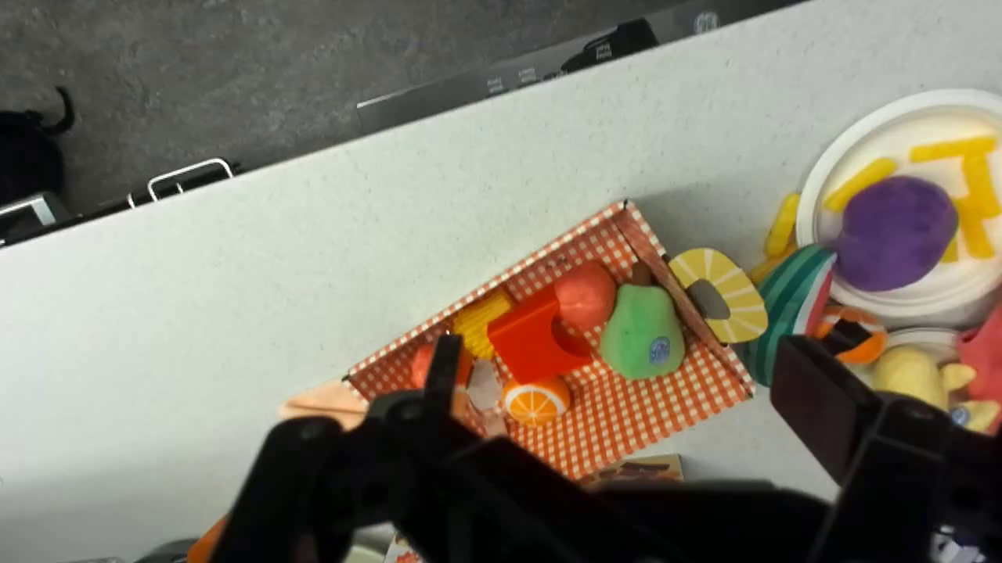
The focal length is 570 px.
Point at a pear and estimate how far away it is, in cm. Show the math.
Position in the image: (643, 333)
Edges: (639, 284), (643, 379)
Size in pixels = √((643 − 639)² + (379 − 284)²) = 95 px
True size ≈ 7.7 cm
Distance = focal length × true size ÷ size in pixels = 570 × 7.7 ÷ 95 = 46.2 cm
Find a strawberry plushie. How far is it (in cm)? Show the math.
Position in the image: (585, 295)
Edges: (579, 266), (596, 326)
Size in pixels = √((596 − 579)² + (326 − 266)²) = 62 px
True size ≈ 5.0 cm
Distance = focal length × true size ÷ size in pixels = 570 × 5.0 ÷ 62 = 46.0 cm
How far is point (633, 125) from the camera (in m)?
0.449
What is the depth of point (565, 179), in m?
0.473
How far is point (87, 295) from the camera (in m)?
0.579
